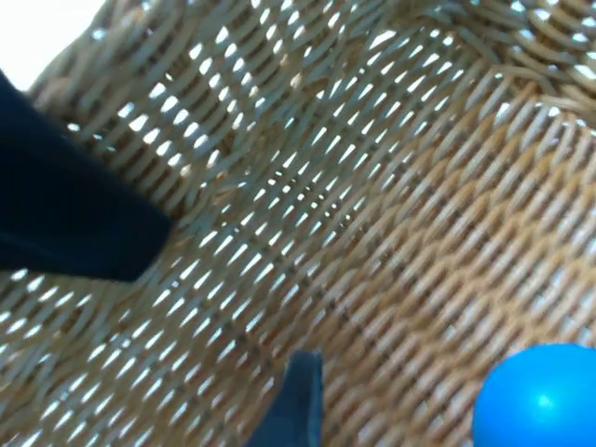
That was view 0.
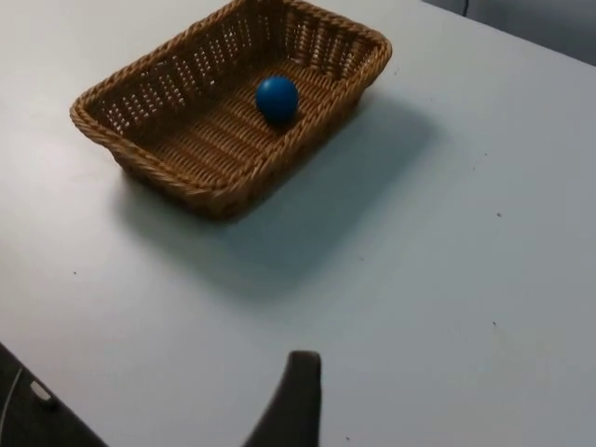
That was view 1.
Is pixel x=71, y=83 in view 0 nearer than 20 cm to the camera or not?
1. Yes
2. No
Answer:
1
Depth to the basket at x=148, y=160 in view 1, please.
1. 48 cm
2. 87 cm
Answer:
1
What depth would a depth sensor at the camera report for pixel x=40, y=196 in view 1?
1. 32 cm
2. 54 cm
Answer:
2
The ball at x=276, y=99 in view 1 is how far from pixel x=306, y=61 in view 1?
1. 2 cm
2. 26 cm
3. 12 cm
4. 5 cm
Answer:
3
